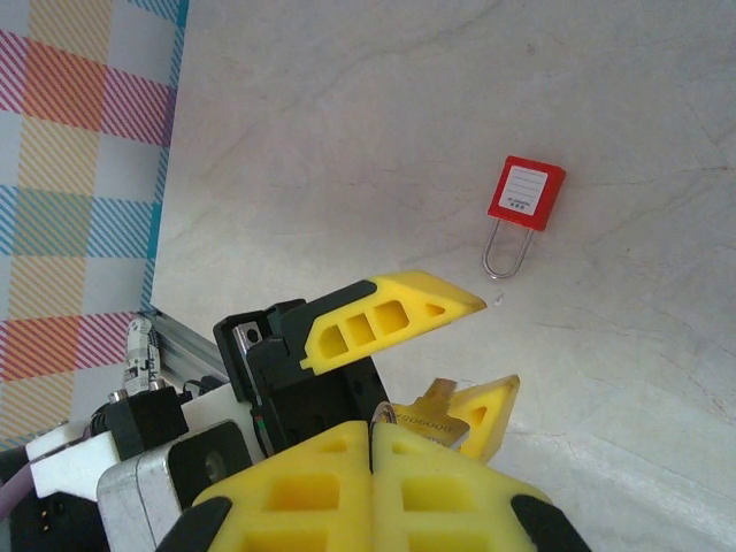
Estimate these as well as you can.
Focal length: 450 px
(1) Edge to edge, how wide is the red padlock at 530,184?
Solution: 0.040 meters
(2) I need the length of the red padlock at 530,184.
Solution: 0.089 meters
